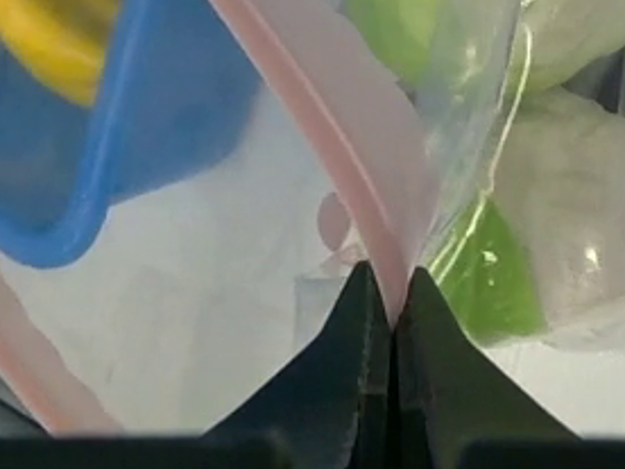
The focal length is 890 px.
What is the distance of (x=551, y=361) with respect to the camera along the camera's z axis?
0.40 metres

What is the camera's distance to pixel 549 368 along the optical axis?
1.300ft

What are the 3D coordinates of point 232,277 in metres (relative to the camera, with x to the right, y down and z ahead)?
(-0.043, 0.023, 0.497)

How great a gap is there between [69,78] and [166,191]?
0.09 m

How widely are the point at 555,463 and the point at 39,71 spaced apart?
0.46 meters

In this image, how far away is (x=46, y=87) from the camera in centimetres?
46.4

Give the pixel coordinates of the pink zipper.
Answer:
[234,1]

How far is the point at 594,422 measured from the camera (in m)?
0.39

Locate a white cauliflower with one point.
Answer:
[576, 191]

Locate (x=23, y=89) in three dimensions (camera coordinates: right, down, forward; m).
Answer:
(-0.147, -0.075, 0.466)

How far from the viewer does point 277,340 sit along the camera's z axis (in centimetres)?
48.5

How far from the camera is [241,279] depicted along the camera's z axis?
0.49 meters

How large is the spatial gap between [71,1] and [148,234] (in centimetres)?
14.3

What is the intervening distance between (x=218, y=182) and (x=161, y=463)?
460 mm

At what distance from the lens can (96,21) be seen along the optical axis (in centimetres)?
45.1

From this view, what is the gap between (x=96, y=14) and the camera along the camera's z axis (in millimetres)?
451
